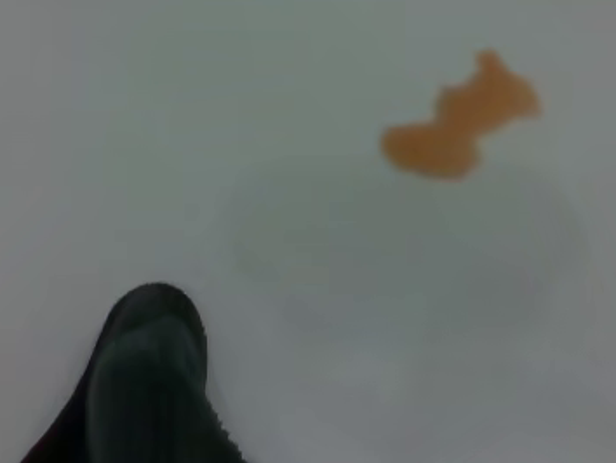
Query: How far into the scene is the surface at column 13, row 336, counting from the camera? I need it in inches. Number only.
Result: 10.6
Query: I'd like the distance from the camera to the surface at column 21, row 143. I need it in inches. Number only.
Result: 12.0
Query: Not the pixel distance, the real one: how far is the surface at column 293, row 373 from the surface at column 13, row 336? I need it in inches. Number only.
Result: 2.8
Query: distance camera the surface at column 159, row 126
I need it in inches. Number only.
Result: 12.5
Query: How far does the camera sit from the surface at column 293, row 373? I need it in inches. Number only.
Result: 10.9
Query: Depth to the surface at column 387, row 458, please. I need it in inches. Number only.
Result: 10.6
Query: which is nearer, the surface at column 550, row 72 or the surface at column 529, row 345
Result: surface at column 529, row 345
